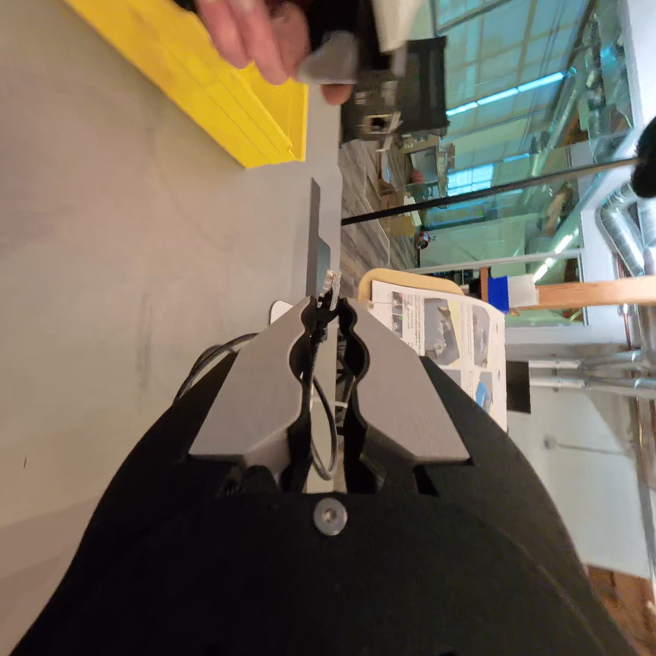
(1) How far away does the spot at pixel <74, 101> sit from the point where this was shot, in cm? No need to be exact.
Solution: 25
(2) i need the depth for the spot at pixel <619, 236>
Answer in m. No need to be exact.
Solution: 2.85
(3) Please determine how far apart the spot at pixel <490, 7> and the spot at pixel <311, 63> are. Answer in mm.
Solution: 6338
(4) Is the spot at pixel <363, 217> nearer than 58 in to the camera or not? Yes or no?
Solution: No
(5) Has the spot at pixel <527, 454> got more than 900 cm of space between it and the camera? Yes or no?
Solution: No
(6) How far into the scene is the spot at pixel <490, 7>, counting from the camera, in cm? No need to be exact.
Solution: 399
